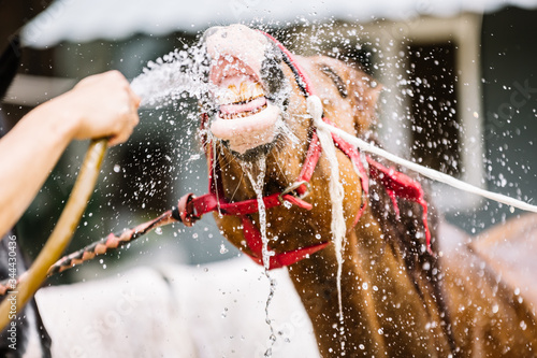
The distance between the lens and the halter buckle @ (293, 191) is 135 cm.
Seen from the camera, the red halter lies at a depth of 135 cm.
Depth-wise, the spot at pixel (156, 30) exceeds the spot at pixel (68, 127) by 71 cm.
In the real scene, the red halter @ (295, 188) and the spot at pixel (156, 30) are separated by 54 cm, point to point.
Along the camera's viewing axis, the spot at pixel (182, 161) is 168 cm out.
